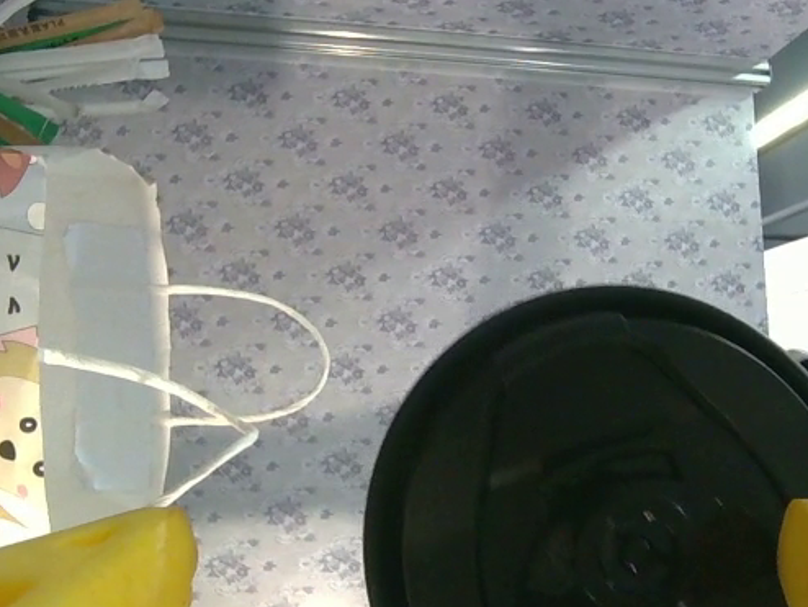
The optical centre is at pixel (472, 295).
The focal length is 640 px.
Determine where the black lid lies with respect to the gripper's fingertips, reporting x, y, z in cm with camera axes x right, y up, z forward.
1.7, 0.8, 0.7

